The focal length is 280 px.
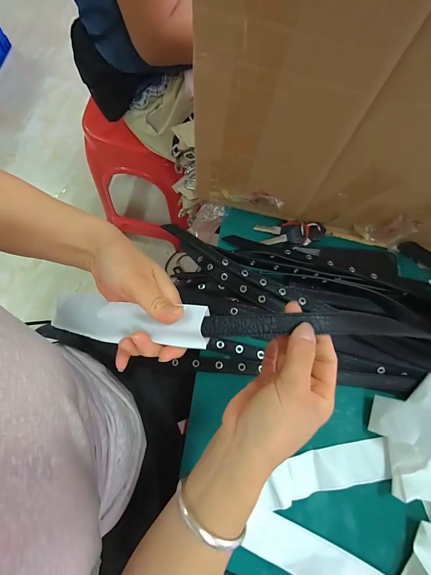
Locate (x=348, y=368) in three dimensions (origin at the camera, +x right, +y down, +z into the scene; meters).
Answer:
(0.180, 0.112, 0.383)

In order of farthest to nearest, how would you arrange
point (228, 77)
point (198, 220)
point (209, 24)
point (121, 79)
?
point (121, 79) > point (198, 220) > point (228, 77) > point (209, 24)

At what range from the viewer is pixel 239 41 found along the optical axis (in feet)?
0.80

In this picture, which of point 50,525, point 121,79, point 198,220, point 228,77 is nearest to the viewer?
point 50,525

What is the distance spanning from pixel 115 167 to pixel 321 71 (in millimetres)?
736

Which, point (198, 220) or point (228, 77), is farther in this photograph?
point (198, 220)

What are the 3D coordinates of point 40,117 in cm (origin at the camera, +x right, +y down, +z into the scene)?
(-80.9, -78.1, 131.5)

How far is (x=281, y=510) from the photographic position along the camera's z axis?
1.071 feet

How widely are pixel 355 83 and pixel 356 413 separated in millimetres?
367

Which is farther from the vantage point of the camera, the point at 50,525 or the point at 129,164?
the point at 129,164

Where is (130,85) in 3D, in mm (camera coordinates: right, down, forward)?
(-175, -413, 593)

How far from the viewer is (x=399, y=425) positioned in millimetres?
327

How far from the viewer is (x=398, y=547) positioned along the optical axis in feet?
1.06

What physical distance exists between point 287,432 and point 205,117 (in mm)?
315

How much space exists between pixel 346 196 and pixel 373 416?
0.932ft

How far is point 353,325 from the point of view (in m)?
0.39

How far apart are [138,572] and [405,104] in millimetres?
450

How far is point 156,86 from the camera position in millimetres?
587

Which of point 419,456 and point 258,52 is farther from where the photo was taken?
point 419,456

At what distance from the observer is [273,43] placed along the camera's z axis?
237 millimetres

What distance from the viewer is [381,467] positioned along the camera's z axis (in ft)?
1.13

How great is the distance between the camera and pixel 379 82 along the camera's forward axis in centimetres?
23.8

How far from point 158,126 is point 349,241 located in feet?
1.60
